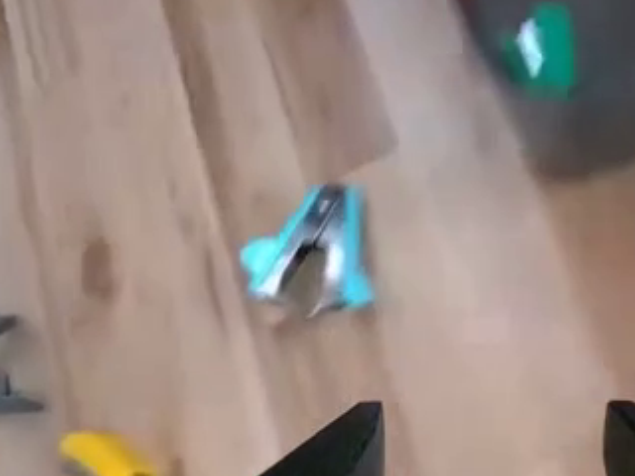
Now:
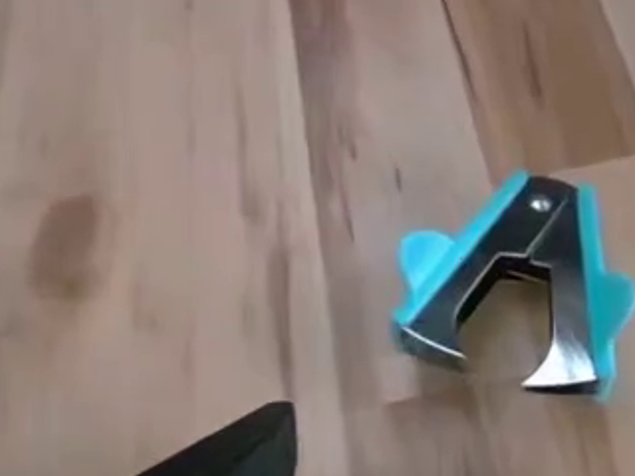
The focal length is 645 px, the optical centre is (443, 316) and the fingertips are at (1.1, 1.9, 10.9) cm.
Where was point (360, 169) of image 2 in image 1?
[238, 196]
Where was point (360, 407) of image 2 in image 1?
[259, 331]
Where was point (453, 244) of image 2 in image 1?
[275, 243]
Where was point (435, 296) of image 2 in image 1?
[268, 273]
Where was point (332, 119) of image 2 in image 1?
[219, 166]
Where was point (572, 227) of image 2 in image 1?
[339, 217]
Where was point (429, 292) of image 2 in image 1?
[264, 272]
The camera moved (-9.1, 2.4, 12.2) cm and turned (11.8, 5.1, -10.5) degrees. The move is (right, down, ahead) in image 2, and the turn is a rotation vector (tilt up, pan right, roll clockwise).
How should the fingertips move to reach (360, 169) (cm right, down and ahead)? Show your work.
In image 1: (238, 196)
Lens distortion: small
With the camera's turn undone = (238, 196) rotated by (-11.8, -5.1, 10.5) degrees = (192, 287)
Disparity in x = 192 - 360 = -168 px
Pixels from centre = 192 - 443 = -251 px
Depth = (focal length × move right - pixels from centre × move ahead) / disparity = (645 × (-9.1) - (-251) × 12.2) / (-168) = (-5869.5 - (-3062.2)) / (-168) = -2807.3 / (-168) = 16.7 cm
Right of the camera = (x - centre x) × depth / focal length = (360 - 443) × 16.7 / 645 = -2.1 cm
Down from the camera = (y - centre y) × depth / focal length = (169 - 316) × 16.7 / 645 = -3.8 cm
From the fingertips = (right, down, depth) - fingertips = (-2.1, -3.8, 16.7) - (1.1, 1.9, 10.9) = (-3.2, -5.7, 5.8) cm
Is that point where the fingertips would close? no
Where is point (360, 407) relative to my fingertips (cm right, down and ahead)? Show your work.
In image 1: (259, 331)
Lens distortion: small
With the camera's turn undone = (259, 331) rotated by (-11.8, -5.1, 10.5) degrees = (178, 427)
Disparity in x = 178 - 360 = -182 px
Pixels from centre = 178 - 443 = -265 px
Depth = (focal length × move right - pixels from centre × move ahead) / disparity = (645 × (-9.1) - (-265) × 12.2) / (-182) = (-5869.5 - (-3233)) / (-182) = -2636.5 / (-182) = 14.5 cm
Right of the camera = (x - centre x) × depth / focal length = (360 - 443) × 14.5 / 645 = -1.9 cm
Down from the camera = (y - centre y) × depth / focal length = (407 - 316) × 14.5 / 645 = 2.0 cm
From the fingertips = (right, down, depth) - fingertips = (-1.9, 2.0, 14.5) - (1.1, 1.9, 10.9) = (-3.0, 0.1, 3.6) cm
Is that point where the fingertips would close? no
